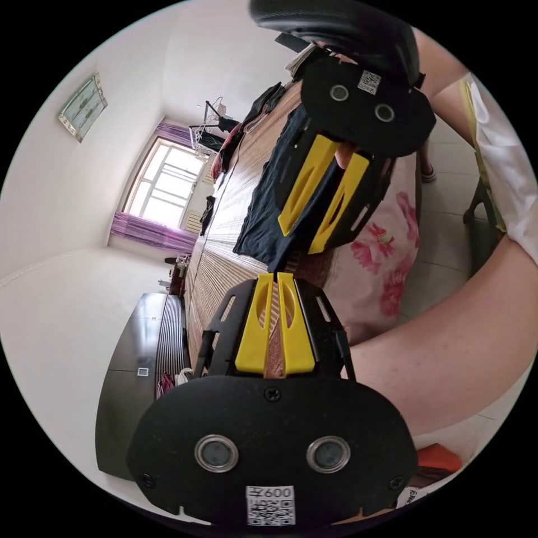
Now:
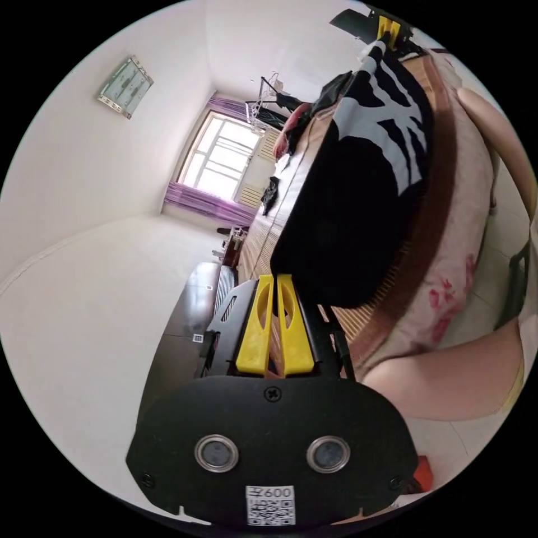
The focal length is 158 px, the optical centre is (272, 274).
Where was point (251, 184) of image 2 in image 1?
[196, 210]
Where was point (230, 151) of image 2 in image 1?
[175, 178]
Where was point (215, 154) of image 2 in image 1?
[161, 181]
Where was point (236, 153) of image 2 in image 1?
[181, 180]
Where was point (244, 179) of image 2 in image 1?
[189, 206]
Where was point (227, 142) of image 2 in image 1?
[173, 169]
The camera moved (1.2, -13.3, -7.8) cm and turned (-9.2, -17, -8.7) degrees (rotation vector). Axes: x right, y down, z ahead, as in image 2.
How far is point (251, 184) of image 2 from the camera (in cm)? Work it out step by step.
Same point in image 1: (196, 210)
Lens distortion: too large to triangulate
Estimated depth ≈ 614.5 cm
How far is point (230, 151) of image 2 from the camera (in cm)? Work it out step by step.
Same point in image 1: (175, 178)
Lens distortion: too large to triangulate
Estimated depth ≈ 534.6 cm
